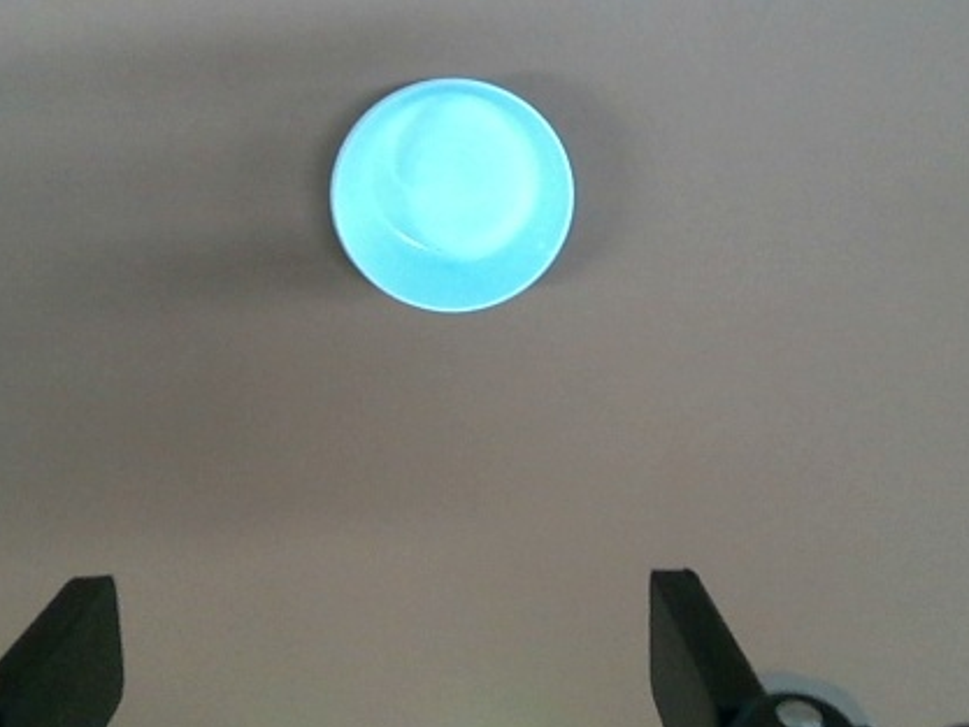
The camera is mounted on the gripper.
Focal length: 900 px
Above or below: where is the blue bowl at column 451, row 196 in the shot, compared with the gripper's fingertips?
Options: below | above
above
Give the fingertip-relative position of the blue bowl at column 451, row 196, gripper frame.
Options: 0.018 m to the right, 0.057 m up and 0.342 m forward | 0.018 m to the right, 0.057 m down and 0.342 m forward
0.018 m to the right, 0.057 m up and 0.342 m forward
